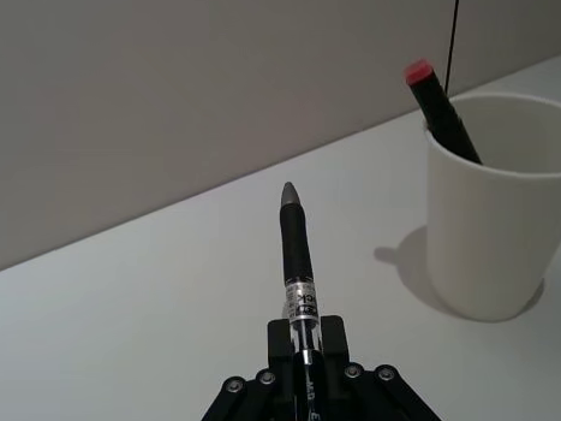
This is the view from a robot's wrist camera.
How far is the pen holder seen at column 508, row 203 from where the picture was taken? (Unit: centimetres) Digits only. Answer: 21.8
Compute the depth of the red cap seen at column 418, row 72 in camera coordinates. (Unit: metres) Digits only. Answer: 0.217
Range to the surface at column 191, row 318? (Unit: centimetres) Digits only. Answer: 30.4
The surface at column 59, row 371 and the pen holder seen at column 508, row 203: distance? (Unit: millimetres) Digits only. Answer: 259
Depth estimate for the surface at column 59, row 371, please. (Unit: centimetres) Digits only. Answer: 28.0
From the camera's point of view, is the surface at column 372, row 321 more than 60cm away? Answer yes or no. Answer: no
